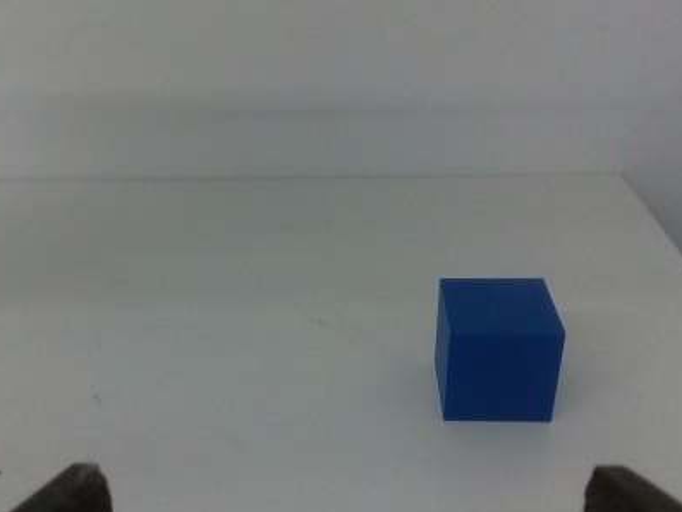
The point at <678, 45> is 10 cm above the table.
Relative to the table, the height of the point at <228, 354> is 0 cm.
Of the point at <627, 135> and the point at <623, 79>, the point at <623, 79> is higher.
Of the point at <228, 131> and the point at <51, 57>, the point at <51, 57> is higher.
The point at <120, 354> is 0 cm above the table.
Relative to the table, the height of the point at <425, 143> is 3 cm.
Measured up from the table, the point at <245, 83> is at 8 cm.
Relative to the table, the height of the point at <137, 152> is 2 cm.
